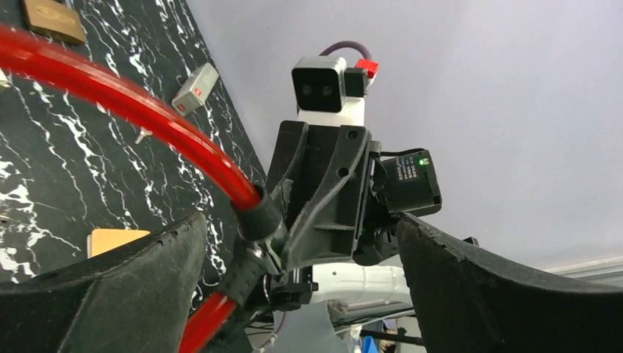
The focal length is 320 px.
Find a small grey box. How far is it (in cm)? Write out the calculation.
Position in the image: (195, 90)
Edges: (185, 82), (207, 98)
Span in the image = √((207 - 185)² + (98 - 82)²) = 27 px
Real span ≈ 5.0 cm
Depth = focal length × real span / span in the image = 320 × 5.0 / 27 = 59.3 cm
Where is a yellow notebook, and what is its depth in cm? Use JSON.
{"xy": [104, 239], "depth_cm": 39.8}
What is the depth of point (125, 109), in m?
0.103
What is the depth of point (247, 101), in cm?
79.5
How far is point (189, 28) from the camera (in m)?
0.729
